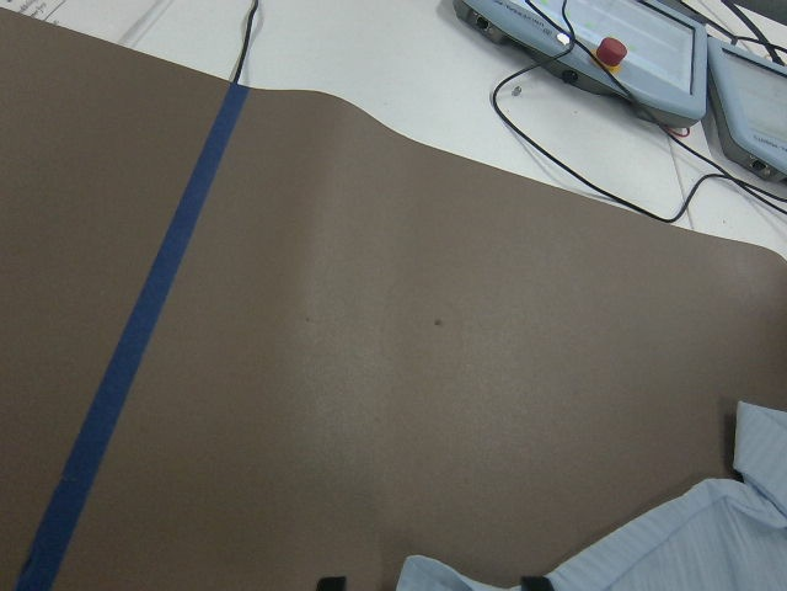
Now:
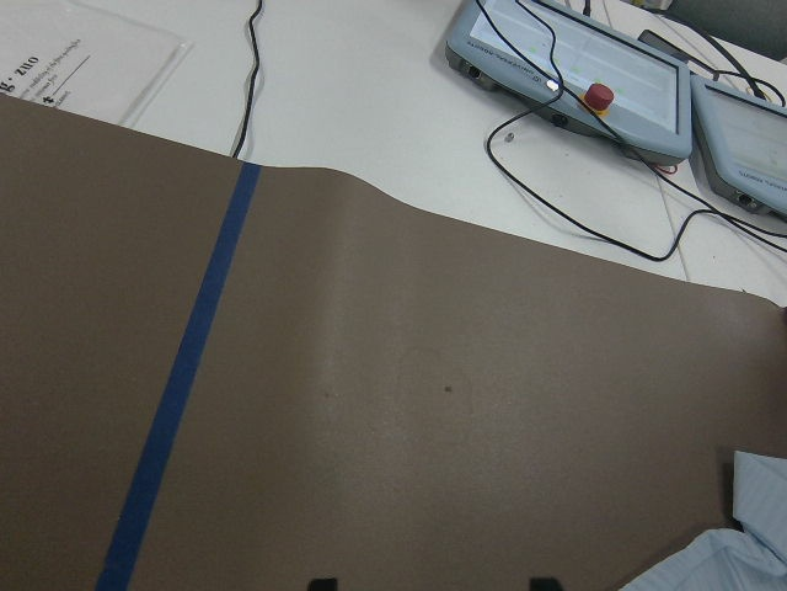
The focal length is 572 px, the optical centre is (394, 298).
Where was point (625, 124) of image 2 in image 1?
[637, 82]
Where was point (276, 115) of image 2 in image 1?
[273, 55]
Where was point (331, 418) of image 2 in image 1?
[311, 343]
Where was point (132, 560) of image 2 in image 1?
[89, 474]
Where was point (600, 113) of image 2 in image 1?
[612, 69]
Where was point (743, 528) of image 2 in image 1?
[743, 479]
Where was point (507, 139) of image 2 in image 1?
[514, 93]
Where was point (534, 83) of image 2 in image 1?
[544, 35]
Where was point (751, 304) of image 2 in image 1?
[762, 258]
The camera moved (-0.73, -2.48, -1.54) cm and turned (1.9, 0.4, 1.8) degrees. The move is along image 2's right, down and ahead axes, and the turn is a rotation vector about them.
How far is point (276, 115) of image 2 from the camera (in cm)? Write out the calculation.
In image 1: (273, 55)
Lens distortion: small
Corrected for the turn = (273, 55) rotated by (-1.9, -0.4, -1.8) degrees = (263, 81)
Parallax in y = 81 − 115 = -34 px
Pixels from centre = 81 − 298 = -217 px
Depth = (focal length × move down − pixels from centre × move ahead) / parallax = (572 × (-2.48) − (-217) × (-1.54)) / (-34) = (-1418.56 − 334.18) / (-34) = -1752.74 / (-34) = 51.6 cm
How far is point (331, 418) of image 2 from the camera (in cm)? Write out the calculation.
In image 1: (311, 343)
Lens distortion: small
Corrected for the turn = (311, 343) rotated by (-1.9, -0.4, -1.8) degrees = (308, 365)
Parallax in y = 365 − 418 = -53 px
Pixels from centre = 365 − 298 = 67 px
Depth = (focal length × move down − pixels from centre × move ahead) / parallax = (572 × (-2.48) − 67 × (-1.54)) / (-53) = (-1418.56 − (-103.18)) / (-53) = -1315.38 / (-53) = 24.8 cm
